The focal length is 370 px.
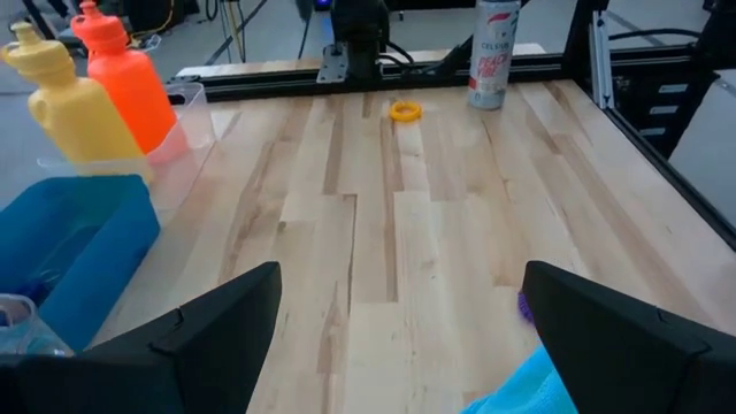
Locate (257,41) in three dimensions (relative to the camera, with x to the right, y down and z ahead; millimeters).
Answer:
(-993, -1466, 3222)

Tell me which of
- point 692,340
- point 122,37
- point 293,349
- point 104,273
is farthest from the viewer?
point 122,37

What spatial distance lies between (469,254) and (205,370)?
0.327m

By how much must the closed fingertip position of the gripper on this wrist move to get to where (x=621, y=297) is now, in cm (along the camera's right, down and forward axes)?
(4.5, 0.0, -2.8)

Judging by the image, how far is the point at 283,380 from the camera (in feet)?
0.949

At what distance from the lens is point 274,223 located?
424 mm

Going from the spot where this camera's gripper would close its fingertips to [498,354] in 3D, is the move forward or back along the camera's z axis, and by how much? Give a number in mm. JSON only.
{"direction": "forward", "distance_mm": 182}

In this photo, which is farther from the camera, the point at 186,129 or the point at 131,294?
the point at 186,129

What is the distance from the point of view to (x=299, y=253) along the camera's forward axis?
1.267 ft

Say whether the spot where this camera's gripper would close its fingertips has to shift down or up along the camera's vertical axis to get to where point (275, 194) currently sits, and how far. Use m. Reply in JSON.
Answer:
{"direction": "up", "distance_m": 0.038}

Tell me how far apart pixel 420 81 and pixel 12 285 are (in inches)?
23.76

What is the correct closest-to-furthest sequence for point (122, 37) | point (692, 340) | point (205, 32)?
point (692, 340)
point (122, 37)
point (205, 32)

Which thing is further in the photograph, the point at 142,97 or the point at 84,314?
the point at 142,97

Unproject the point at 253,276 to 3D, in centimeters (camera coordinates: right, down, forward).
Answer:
(-2.9, 1.7, 9.3)

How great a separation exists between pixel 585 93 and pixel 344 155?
41.1 cm

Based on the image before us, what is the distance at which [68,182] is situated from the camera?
0.407 meters

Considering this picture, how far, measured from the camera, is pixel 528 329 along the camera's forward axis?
0.305 m

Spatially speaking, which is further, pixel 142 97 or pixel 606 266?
pixel 142 97

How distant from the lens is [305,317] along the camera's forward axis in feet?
1.080

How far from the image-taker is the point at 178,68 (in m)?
2.992

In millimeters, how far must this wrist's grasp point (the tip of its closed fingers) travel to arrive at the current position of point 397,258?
265

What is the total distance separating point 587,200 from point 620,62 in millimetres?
372

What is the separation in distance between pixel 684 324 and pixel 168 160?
1.558 feet

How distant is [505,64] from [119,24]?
1.659ft

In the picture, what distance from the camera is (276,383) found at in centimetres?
28.7

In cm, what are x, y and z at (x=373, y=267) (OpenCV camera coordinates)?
(0.2, 5.6, 36.6)

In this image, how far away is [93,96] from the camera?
15.68 inches
